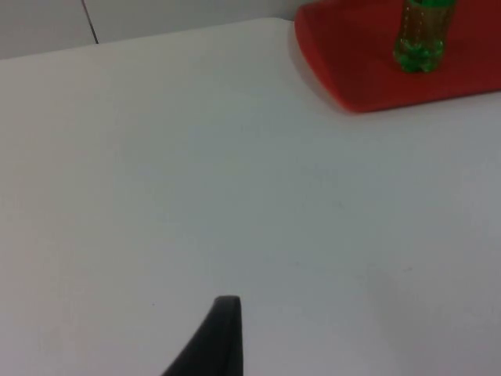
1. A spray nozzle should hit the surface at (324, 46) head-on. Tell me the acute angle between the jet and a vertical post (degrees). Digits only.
29
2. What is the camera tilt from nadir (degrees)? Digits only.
41
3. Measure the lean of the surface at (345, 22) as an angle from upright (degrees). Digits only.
89
